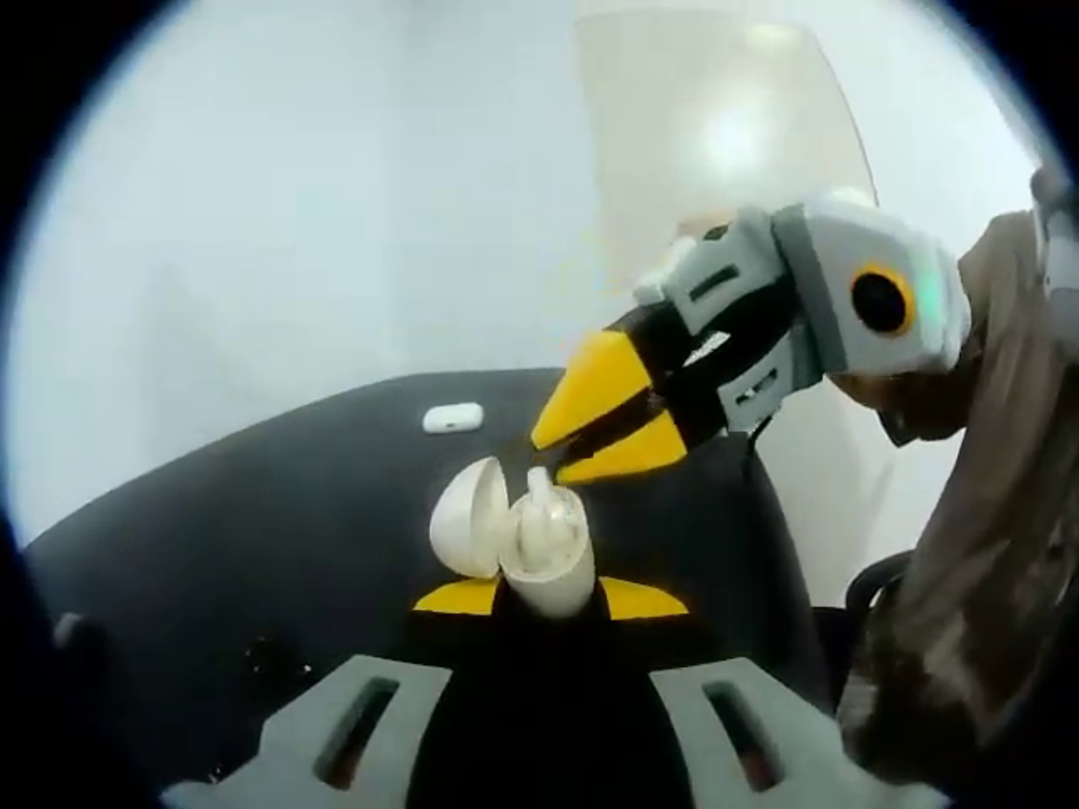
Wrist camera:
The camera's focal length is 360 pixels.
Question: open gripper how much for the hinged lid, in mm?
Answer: 22 mm.

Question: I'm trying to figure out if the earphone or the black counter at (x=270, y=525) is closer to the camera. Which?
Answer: The earphone.

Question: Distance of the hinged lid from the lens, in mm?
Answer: 96 mm.

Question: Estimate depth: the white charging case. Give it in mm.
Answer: 98 mm.

